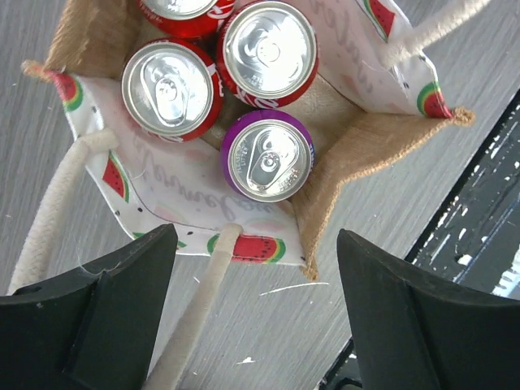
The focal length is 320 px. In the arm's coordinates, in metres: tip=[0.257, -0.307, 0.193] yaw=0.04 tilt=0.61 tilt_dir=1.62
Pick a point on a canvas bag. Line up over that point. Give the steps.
Canvas bag: pixel (369, 101)
Going straight down, the gripper lands at: (257, 196)
Error right in the image ≈ 0.084 m
Error up in the image ≈ 0.062 m
Image right, in the arm's axes = (cos(yaw), sin(yaw)) = (cos(0.04), sin(0.04)) = (0.999, 0.040)
Image up, in the arm's axes = (-sin(yaw), cos(yaw)) = (-0.040, 0.999)
Move = error right × image right + error up × image up = 0.084 × (0.999, 0.040) + 0.062 × (-0.040, 0.999) = (0.081, 0.065) m
New position = tip + move = (0.257, -0.307) + (0.081, 0.065) = (0.338, -0.242) m
Distance to move = √(0.081² + 0.065²) = 0.104 m
Already lined up (within 0.02 m)? 0.104 ≥ 0.02, so no
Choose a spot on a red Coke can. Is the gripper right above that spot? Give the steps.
Red Coke can: pixel (187, 19)
Going straight down, the gripper lands at: (257, 196)
Error right in the image ≈ -0.040 m
Error up in the image ≈ 0.106 m
Image right, in the arm's axes = (cos(yaw), sin(yaw)) = (cos(0.04), sin(0.04)) = (0.999, 0.040)
Image up, in the arm's axes = (-sin(yaw), cos(yaw)) = (-0.040, 0.999)
Move = error right × image right + error up × image up = -0.040 × (0.999, 0.040) + 0.106 × (-0.040, 0.999) = (-0.044, 0.104) m
New position = tip + move = (0.257, -0.307) + (-0.044, 0.104) = (0.213, -0.203) m
Distance to move = √((-0.044)² + 0.104²) = 0.113 m
Lined up (within 0.02 m)? 0.113 ≥ 0.02, so no
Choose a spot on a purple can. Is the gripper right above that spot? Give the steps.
Purple can: pixel (268, 148)
Going straight down, the gripper lands at: (257, 196)
Error right in the image ≈ 0.007 m
Error up in the image ≈ 0.032 m
Image right, in the arm's axes = (cos(yaw), sin(yaw)) = (cos(0.04), sin(0.04)) = (0.999, 0.040)
Image up, in the arm's axes = (-sin(yaw), cos(yaw)) = (-0.040, 0.999)
Move = error right × image right + error up × image up = 0.007 × (0.999, 0.040) + 0.032 × (-0.040, 0.999) = (0.006, 0.032) m
New position = tip + move = (0.257, -0.307) + (0.006, 0.032) = (0.263, -0.275) m
Distance to move = √(0.006² + 0.032²) = 0.033 m
Lined up (within 0.02 m)? 0.033 ≥ 0.02, so no
